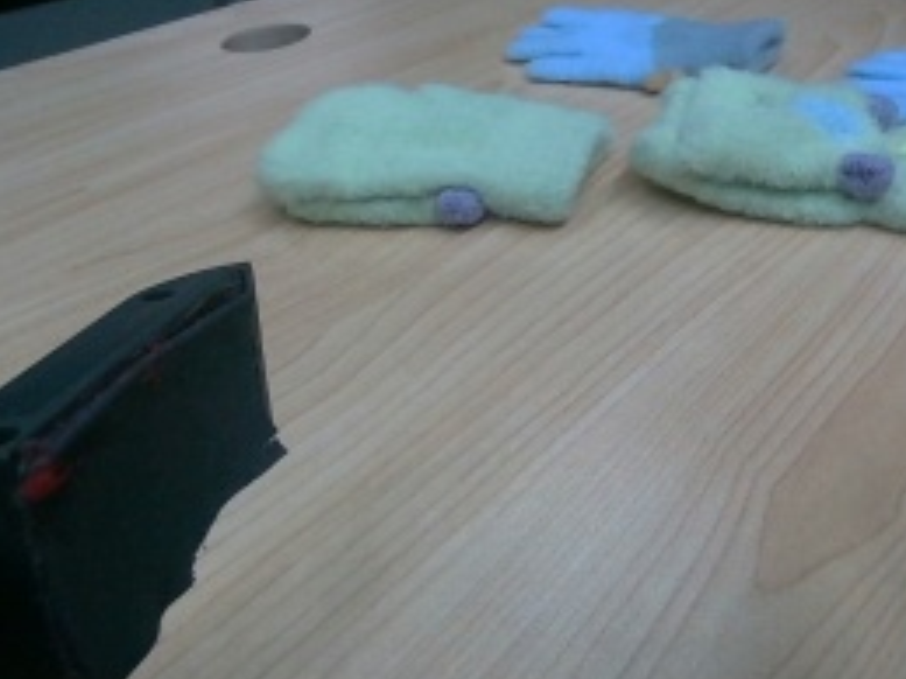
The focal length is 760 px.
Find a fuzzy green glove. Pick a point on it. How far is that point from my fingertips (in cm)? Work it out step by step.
Where the fingertips would meet: pixel (635, 313), depth ≈ 11.2 cm
Fuzzy green glove: pixel (435, 155), depth ≈ 25.0 cm
Ahead = object depth - fingertip depth = 25.0 - 11.2 = 13.8 cm
Right of the fingertips ≈ -5.3 cm
Down from the fingertips ≈ -4.4 cm
Total distance = √(ahead² + right² + down²) = √(13.8² + (-5.3)² + (-4.4)²) = 15.4 cm
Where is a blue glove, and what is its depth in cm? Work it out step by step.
Position in the image: (624, 50)
Edge pixels: (512, 42), (774, 58)
Span in the image = √((774 - 512)² + (58 - 42)²) = 262 px
True span ≈ 12.6 cm
Depth = focal length · true span / span in the image = 760 · 12.6 / 262 = 36.5 cm
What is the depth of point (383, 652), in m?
0.132
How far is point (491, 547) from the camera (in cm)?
14.8
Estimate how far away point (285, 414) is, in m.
0.182
